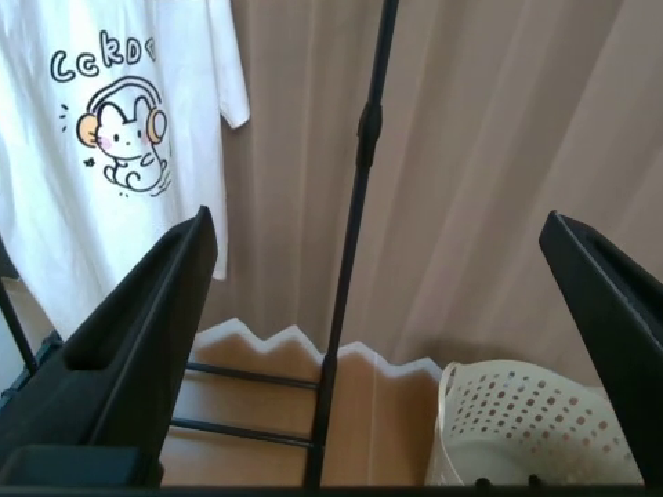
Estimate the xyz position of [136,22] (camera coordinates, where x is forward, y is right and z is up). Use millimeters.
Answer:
(646, -278, 322)

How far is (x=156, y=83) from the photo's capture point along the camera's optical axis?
71.2 cm

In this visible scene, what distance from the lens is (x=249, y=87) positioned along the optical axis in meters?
0.826

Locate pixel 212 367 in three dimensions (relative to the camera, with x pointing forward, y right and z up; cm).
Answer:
(123.5, -32.4, -32.7)

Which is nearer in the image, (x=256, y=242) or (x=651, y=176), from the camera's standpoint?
(x=651, y=176)

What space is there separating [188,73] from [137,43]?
0.342 feet

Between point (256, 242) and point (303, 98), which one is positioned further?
point (256, 242)

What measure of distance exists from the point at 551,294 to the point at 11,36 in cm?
112.0

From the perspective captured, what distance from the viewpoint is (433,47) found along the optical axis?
2.608 ft

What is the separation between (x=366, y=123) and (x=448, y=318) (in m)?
0.721

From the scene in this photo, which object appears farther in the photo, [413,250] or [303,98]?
[413,250]

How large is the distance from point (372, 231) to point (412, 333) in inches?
13.27

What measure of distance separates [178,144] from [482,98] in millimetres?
549

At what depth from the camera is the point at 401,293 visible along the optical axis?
1138mm

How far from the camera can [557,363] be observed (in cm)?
125.6

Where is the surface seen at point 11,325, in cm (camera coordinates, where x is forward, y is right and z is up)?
(105.0, -73.7, -17.7)

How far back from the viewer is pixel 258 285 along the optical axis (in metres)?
1.151

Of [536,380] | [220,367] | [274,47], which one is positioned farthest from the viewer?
[220,367]

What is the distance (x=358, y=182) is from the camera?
0.695 m

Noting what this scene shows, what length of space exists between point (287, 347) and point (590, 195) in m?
0.900

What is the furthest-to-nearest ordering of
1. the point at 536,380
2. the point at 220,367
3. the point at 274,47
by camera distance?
the point at 220,367 > the point at 536,380 > the point at 274,47

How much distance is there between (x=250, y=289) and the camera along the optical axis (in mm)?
1178

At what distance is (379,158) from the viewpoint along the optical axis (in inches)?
36.40
